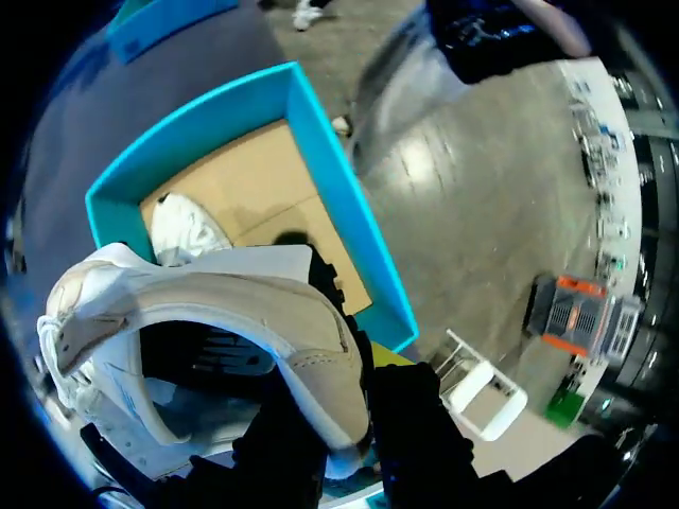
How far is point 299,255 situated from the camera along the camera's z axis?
0.13m

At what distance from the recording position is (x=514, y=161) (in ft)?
5.38

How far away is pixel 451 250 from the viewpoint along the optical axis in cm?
146.6

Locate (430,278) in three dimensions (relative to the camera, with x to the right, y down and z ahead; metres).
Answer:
(0.508, 0.118, 1.439)

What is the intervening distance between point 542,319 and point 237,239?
9.639 feet

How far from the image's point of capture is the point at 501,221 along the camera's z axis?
5.384 ft

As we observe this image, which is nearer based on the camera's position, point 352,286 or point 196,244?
point 196,244

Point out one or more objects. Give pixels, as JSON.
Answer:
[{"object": "shoe", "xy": [213, 298]}]

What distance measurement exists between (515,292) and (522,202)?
94.5 cm

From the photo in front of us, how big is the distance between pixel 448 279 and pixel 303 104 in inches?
59.90

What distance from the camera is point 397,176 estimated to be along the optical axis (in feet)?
4.05

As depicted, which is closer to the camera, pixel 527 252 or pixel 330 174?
pixel 330 174

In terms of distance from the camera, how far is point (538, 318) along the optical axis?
75.68 inches

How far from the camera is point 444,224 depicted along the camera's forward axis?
1408 mm

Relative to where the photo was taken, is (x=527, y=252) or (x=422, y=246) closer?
(x=422, y=246)

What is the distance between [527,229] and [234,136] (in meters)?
2.58

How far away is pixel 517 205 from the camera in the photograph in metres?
1.72

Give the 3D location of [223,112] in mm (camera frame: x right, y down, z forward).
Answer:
(-157, -177, 189)
